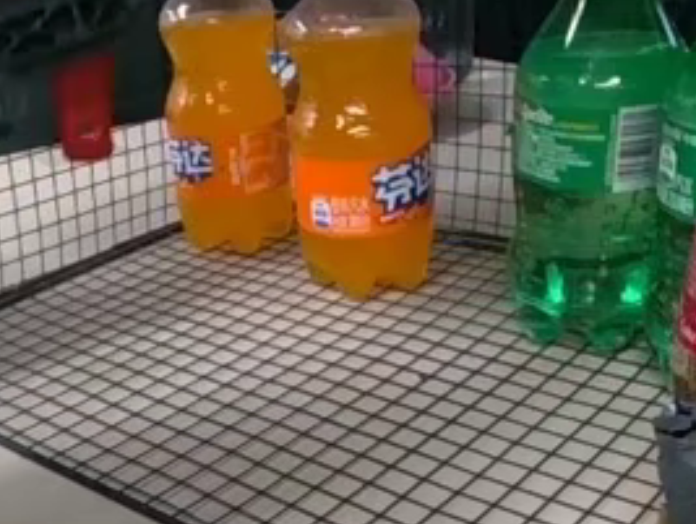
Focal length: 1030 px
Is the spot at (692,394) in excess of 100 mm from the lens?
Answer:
Yes.
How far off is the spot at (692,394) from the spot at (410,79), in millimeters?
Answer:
212
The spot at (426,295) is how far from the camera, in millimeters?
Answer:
475
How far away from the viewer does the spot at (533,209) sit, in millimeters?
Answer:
401
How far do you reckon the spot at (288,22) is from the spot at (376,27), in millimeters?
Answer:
40
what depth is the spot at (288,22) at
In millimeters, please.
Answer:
443
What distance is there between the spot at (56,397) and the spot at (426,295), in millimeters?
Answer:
173
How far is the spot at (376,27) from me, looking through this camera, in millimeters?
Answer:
428
